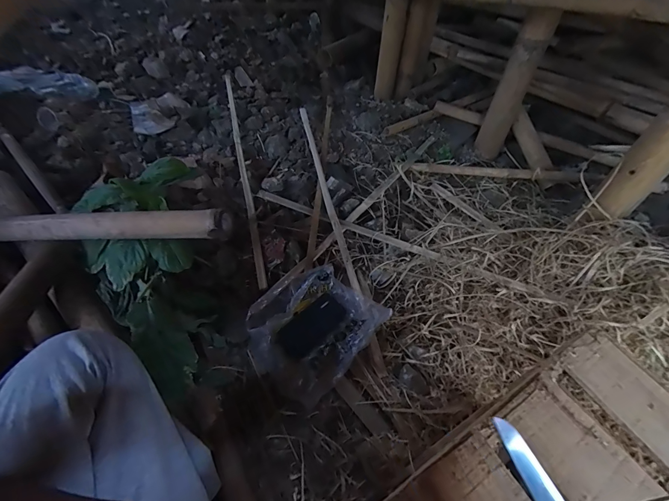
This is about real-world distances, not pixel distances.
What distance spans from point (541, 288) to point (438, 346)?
1.023 ft

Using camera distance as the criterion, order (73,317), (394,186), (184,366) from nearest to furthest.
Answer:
(184,366), (73,317), (394,186)

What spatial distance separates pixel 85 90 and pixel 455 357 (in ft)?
5.395

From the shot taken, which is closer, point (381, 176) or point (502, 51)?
point (381, 176)

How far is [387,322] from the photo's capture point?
83.6cm

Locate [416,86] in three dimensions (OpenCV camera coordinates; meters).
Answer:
(0.357, -0.712, 1.464)

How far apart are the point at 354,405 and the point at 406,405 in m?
0.104

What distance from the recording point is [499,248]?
927 millimetres

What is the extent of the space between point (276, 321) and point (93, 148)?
0.960m

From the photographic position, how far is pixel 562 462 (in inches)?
12.48

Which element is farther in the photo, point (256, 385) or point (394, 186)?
point (394, 186)

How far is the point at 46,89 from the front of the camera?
1.259m

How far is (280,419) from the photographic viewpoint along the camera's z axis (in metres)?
0.672

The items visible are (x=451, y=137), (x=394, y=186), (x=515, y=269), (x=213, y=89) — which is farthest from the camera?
(x=213, y=89)

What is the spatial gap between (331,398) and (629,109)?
138.3 centimetres

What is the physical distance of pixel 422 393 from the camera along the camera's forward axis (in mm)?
698

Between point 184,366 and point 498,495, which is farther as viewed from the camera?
point 184,366

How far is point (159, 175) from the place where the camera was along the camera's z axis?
0.686 metres

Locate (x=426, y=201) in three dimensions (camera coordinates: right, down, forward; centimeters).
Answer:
(31.3, -16.8, 114.2)

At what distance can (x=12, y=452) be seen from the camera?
37.4 cm

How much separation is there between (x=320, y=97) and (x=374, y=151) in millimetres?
385

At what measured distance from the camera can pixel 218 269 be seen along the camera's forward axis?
35.28 inches

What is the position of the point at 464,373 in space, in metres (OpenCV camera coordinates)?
(0.282, 0.267, 0.729)
